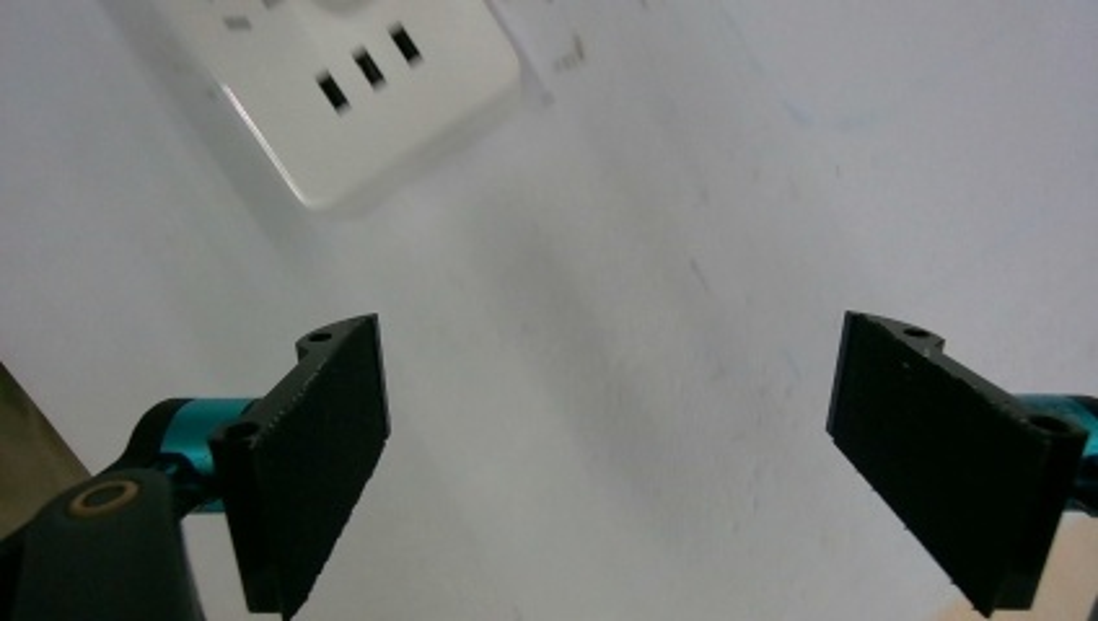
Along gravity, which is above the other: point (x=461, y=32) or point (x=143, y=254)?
point (x=461, y=32)

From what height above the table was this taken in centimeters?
21.8 centimetres

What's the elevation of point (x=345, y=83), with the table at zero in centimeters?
2.9 centimetres

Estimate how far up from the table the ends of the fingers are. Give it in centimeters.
10.7 centimetres

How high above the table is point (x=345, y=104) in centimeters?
2.9 centimetres

